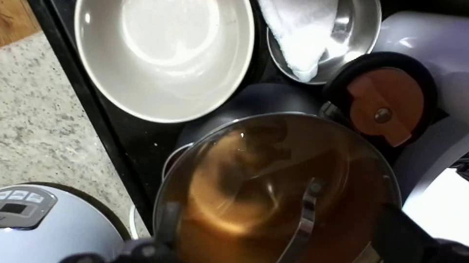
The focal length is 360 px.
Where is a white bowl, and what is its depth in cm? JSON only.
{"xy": [164, 49], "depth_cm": 38.1}
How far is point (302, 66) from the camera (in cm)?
34.8
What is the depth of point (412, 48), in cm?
31.9
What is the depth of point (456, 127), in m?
0.335
